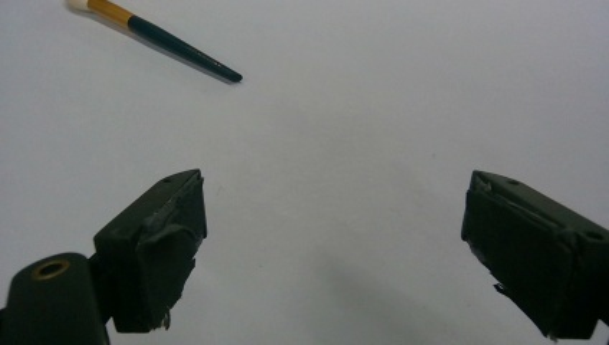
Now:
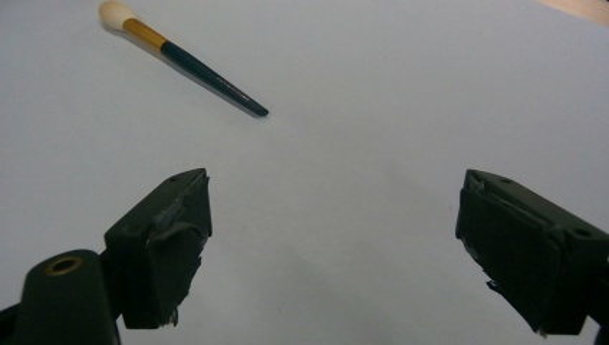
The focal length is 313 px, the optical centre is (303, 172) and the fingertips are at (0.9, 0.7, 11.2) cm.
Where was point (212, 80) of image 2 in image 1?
[182, 50]
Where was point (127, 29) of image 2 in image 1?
[91, 8]
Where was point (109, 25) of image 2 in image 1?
[74, 5]
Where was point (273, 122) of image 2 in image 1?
[248, 89]
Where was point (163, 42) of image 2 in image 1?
[129, 17]
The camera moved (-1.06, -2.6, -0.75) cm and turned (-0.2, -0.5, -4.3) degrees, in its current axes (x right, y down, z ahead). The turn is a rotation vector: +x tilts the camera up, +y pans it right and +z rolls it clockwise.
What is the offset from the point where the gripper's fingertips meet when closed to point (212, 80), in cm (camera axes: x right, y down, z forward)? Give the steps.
Match in image 1: (182, 50)
Lens distortion: small
Corrected for the turn = (182, 50) rotated by (0.2, 0.5, 4.3) degrees = (194, 41)
Shift in y = 41 - 80 = -39 px
Pixels from centre = 41 - 172 = -131 px
Depth = (focal length * move down - pixels from centre * move ahead) / shift = (313 * (-2.6) - (-131) * (-0.75)) / (-39) = (-813.8 - 98.25) / (-39) = -912.05 / (-39) = 23.4 cm
Right of the camera = (x - centre x) * depth / focal length = (212 - 303) * 23.4 / 313 = -6.8 cm
Down from the camera = (y - centre y) * depth / focal length = (80 - 172) * 23.4 / 313 = -6.9 cm
Offset = (right, down, depth) - fingertips = (-6.8, -6.9, 23.4) - (0.9, 0.7, 11.2) = (-7.7, -7.6, 12.2) cm
Would the fingertips close on that exact spot? no
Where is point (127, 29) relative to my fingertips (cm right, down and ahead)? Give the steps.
Match in image 1: (91, 8)
Lens distortion: small
Corrected for the turn = (91, 8) rotated by (0.2, 0.5, 4.3) degrees = (107, -8)
Shift in y = -8 - 29 = -37 px
Pixels from centre = -8 - 172 = -180 px
Depth = (focal length * move down - pixels from centre * move ahead) / shift = (313 * (-2.6) - (-180) * (-0.75)) / (-37) = (-813.8 - 135) / (-37) = -948.8 / (-37) = 25.6 cm
Right of the camera ~ -14.6 cm
Down from the camera ~ -11.8 cm
Offset = (right, down, depth) - fingertips = (-14.6, -11.8, 25.6) - (0.9, 0.7, 11.2) = (-15.5, -12.5, 14.4) cm
Would the fingertips close on that exact spot? no
